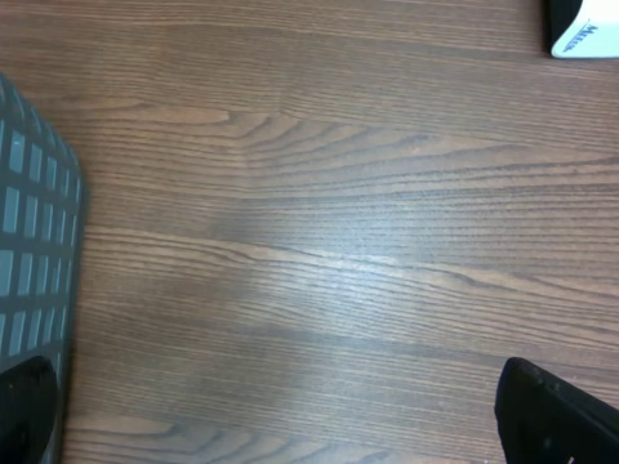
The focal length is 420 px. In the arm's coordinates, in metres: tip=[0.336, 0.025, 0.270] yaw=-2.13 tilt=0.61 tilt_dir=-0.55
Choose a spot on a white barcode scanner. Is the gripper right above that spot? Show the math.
White barcode scanner: pixel (601, 27)
Where the gripper would land: (268, 320)
Error right in the image ≈ 0.281 m
Error up in the image ≈ 0.249 m
Image right, in the arm's axes = (cos(yaw), sin(yaw)) = (cos(-2.13), sin(-2.13)) = (-0.531, -0.848)
Image up, in the arm's axes = (-sin(yaw), cos(yaw)) = (0.848, -0.531)
Move = error right · image right + error up · image up = 0.281 · (-0.531, -0.848) + 0.249 · (0.848, -0.531) = (0.062, -0.371) m
New position = tip + move = (0.336, 0.025) + (0.062, -0.371) = (0.398, -0.346) m
Length of the move = √(0.062² + (-0.371)²) = 0.376 m
Lined up (within 0.02 m)? 0.376 ≥ 0.02, so no
